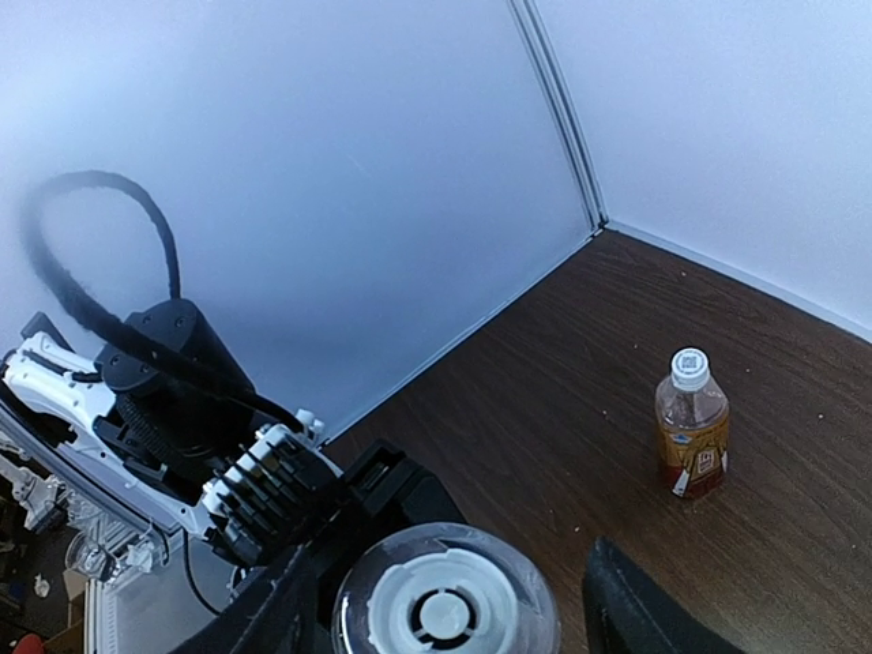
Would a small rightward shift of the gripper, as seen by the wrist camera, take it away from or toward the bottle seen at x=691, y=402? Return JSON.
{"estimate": "toward"}
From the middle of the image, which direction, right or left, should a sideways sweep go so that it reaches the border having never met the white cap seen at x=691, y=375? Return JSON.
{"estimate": "left"}
